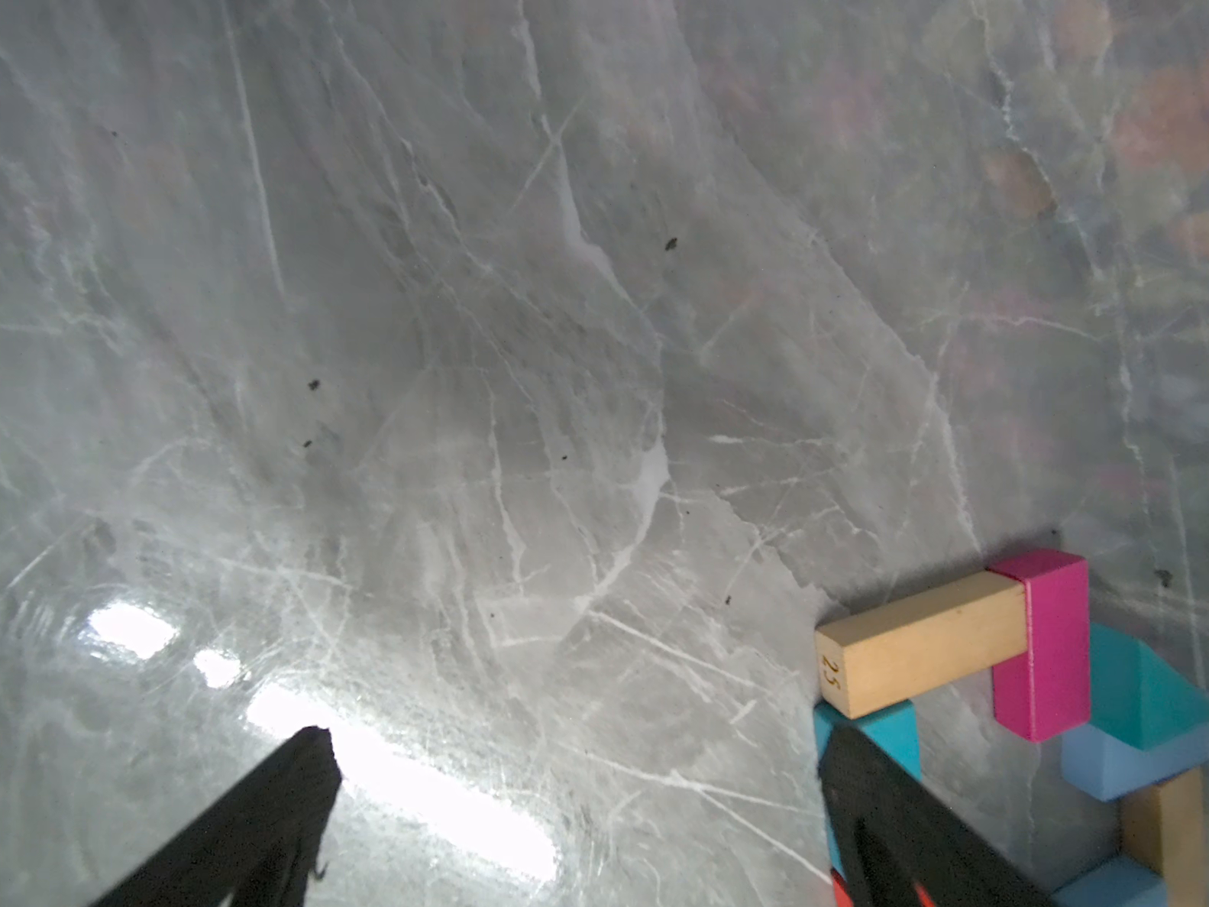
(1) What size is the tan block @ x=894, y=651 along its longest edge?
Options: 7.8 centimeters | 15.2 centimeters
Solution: 7.8 centimeters
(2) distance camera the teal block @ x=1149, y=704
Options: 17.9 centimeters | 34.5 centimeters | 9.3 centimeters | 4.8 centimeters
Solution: 17.9 centimeters
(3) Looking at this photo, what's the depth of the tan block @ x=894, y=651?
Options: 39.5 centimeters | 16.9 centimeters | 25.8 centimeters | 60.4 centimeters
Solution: 16.9 centimeters
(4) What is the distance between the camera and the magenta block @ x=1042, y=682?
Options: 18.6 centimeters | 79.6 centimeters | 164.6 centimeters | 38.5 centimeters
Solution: 18.6 centimeters
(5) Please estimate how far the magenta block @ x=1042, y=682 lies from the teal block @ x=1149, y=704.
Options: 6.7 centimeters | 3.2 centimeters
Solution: 3.2 centimeters
